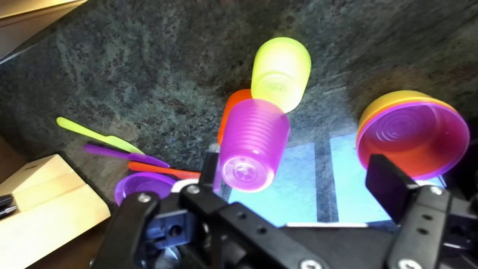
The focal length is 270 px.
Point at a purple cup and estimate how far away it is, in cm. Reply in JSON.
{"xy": [258, 126], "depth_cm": 27.2}
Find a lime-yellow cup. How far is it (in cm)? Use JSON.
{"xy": [282, 64], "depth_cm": 29.9}
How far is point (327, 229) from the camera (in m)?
0.10
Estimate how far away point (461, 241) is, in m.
0.11
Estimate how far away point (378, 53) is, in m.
0.34
